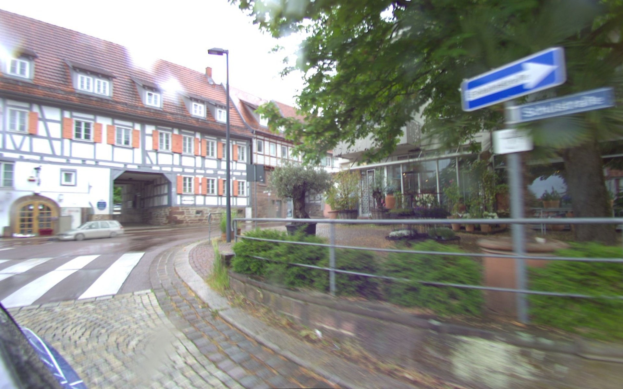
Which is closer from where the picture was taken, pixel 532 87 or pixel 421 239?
pixel 532 87

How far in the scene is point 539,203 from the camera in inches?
463

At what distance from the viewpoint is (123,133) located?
20.0 m

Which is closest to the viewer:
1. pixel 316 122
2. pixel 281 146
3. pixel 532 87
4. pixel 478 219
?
pixel 532 87

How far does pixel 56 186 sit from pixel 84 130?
5.94m

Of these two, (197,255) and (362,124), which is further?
(197,255)

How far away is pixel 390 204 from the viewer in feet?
46.8

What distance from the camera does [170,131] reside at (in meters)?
22.0

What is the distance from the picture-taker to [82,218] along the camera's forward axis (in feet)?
48.1

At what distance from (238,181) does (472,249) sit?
69.4 ft

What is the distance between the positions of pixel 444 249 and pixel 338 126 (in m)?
3.85

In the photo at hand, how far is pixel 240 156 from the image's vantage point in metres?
26.4

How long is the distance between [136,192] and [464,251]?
26610mm

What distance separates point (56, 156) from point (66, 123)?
184 cm

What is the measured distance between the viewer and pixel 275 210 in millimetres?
29308

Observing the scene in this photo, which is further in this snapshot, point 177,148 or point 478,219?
point 177,148

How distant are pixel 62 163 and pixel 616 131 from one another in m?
21.7

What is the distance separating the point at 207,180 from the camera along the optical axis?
78.5ft

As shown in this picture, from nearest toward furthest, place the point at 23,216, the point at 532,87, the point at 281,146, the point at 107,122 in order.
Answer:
the point at 532,87 < the point at 23,216 < the point at 107,122 < the point at 281,146

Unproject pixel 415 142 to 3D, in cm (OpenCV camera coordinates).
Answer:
(474, -218, 1417)

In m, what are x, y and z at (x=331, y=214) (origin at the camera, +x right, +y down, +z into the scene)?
(1.30, 1.08, 16.96)

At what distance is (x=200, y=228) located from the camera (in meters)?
21.1

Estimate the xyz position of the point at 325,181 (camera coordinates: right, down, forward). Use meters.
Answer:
(0.54, -0.34, 9.27)
